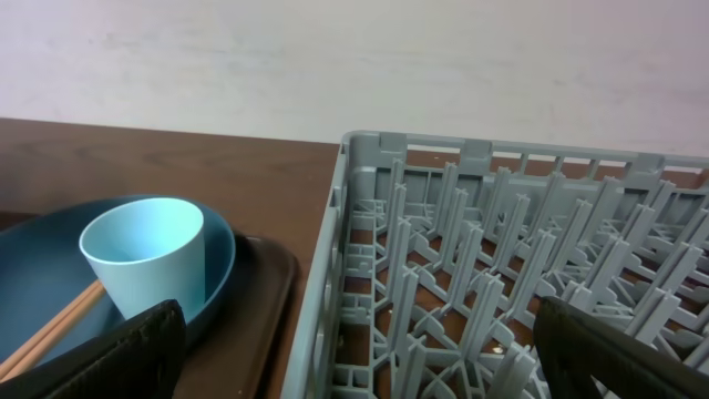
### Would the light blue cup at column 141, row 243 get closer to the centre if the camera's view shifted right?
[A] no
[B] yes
A

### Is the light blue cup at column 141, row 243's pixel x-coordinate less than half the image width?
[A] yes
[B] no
A

